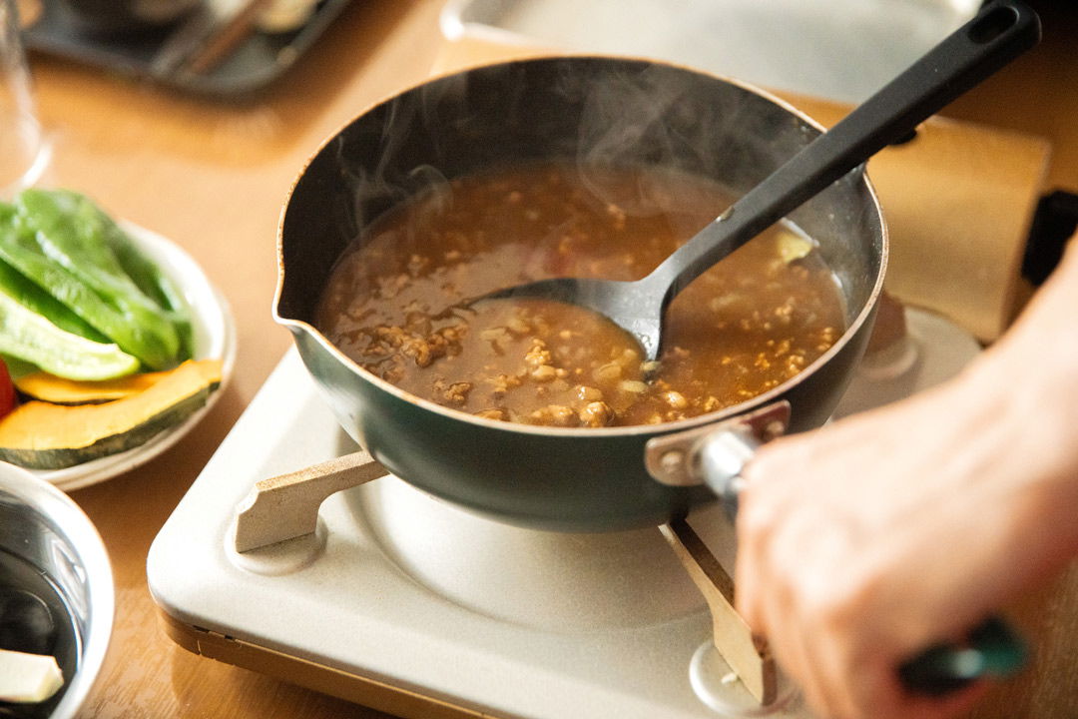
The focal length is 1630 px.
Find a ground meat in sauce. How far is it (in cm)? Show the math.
Position in the image: (557, 338)
Edges: (328, 290), (842, 312)
Span in the image = sqrt((842 - 328)**2 + (312 - 290)**2) = 514 px
True span ~ 18.0 cm
Distance = focal length * true span / span in the image = 1630 * 18.0 / 514 = 57.1 cm
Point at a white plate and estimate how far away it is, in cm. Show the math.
Position in the image: (205, 348)
Edges: (102, 480), (201, 268)
Span in the image = sqrt((201 - 102)**2 + (480 - 268)**2) = 234 px
True span ~ 8.9 cm
Distance = focal length * true span / span in the image = 1630 * 8.9 / 234 = 62.0 cm
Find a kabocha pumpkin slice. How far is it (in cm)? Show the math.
Position in the image: (86, 388)
Edges: (19, 390), (216, 360)
Span in the image = sqrt((216 - 19)**2 + (390 - 360)**2) = 199 px
True span ~ 7.1 cm
Distance = focal length * true span / span in the image = 1630 * 7.1 / 199 = 58.2 cm
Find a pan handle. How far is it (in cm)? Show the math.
Position in the image: (726, 480)
Edges: (677, 432), (1010, 675)
Span in the image = sqrt((1010 - 677)**2 + (675 - 432)**2) = 412 px
True span ~ 11.1 cm
Distance = focal length * true span / span in the image = 1630 * 11.1 / 412 = 43.9 cm
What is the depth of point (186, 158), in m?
0.729
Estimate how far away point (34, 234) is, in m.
0.612
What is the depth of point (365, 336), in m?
0.561
